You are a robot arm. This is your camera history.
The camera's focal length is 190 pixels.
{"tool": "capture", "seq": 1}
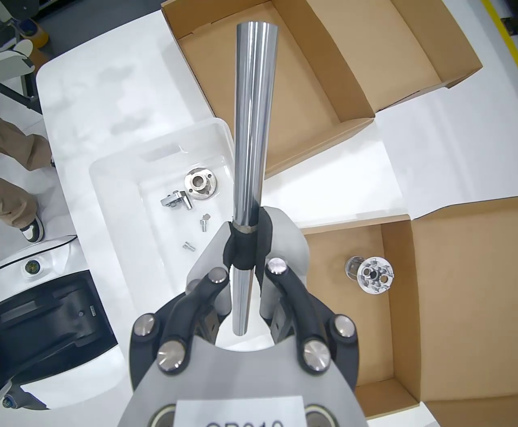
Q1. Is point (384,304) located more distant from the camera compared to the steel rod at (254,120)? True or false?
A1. true

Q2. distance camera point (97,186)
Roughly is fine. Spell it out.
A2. twenty-six centimetres

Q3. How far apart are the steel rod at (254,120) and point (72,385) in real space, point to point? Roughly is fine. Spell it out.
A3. ninety-four centimetres

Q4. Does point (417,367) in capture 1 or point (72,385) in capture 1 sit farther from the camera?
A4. point (72,385) in capture 1

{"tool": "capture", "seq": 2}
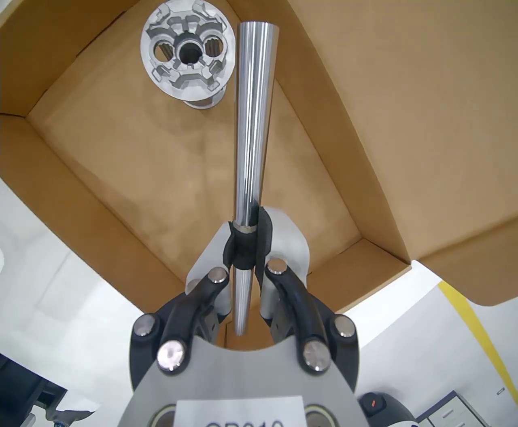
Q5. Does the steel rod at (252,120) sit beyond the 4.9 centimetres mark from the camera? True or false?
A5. true

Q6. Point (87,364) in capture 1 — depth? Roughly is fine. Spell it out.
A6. fifty-five centimetres

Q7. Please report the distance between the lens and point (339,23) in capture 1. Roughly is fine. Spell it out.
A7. thirty centimetres

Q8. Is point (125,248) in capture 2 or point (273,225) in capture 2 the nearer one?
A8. point (273,225) in capture 2

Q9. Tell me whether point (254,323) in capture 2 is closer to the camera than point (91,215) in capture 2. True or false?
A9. false

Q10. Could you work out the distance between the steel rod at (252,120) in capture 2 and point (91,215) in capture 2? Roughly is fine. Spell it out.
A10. seventeen centimetres

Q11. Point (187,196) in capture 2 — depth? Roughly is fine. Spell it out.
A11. twenty centimetres

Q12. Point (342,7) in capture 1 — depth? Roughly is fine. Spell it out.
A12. thirty-one centimetres

